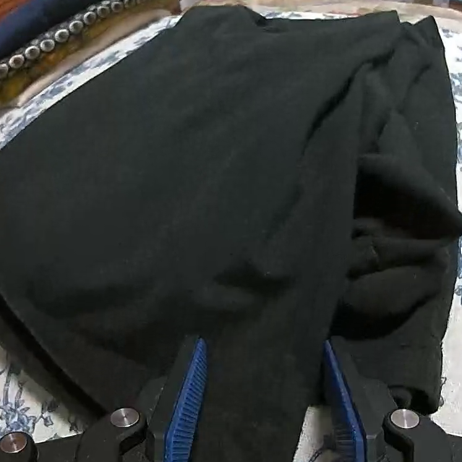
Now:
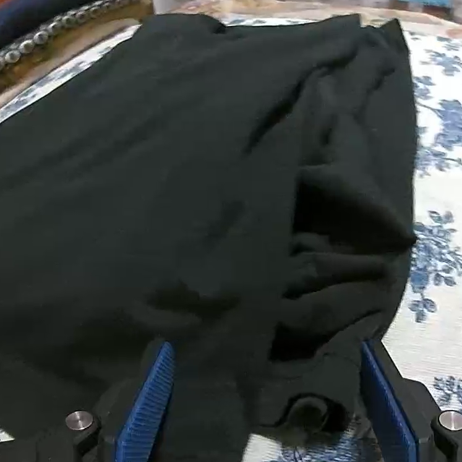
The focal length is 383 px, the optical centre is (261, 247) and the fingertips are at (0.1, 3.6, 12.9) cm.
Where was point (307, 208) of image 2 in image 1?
[364, 194]
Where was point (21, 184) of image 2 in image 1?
[68, 169]
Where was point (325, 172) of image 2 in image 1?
[383, 161]
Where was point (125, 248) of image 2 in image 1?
[183, 231]
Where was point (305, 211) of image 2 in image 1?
[363, 197]
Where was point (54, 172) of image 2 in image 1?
[101, 158]
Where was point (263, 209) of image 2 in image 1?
[325, 194]
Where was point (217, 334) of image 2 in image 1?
[277, 312]
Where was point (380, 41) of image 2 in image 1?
[418, 38]
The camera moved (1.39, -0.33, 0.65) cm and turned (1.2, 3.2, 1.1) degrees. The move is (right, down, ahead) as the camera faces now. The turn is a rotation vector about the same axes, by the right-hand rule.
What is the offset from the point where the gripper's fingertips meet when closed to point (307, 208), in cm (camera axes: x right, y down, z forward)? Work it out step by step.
In image 1: (364, 194)
Lens distortion: too large to triangulate
Depth ≈ 14.1 cm
Right of the camera = (x − centre x) × depth / focal length = (307 − 261) × 14.1 / 383 = 1.7 cm
Down from the camera = (y − centre y) × depth / focal length = (208 − 247) × 14.1 / 383 = -1.4 cm
Offset = (right, down, depth) − fingertips = (1.7, -1.4, 14.1) − (0.1, 3.6, 12.9) = (1.6, -5.0, 1.2) cm
Is that point where the fingertips would close? no
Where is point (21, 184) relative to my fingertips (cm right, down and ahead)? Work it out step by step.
In image 1: (68, 169)
Lens distortion: too large to triangulate
Depth ≈ 17.4 cm
Right of the camera ≈ -12.8 cm
Down from the camera ≈ -3.4 cm
Offset = (right, down, depth) − fingertips = (-12.8, -3.4, 17.4) − (0.1, 3.6, 12.9) = (-12.9, -7.0, 4.5) cm
Is that point where the fingertips would close? no
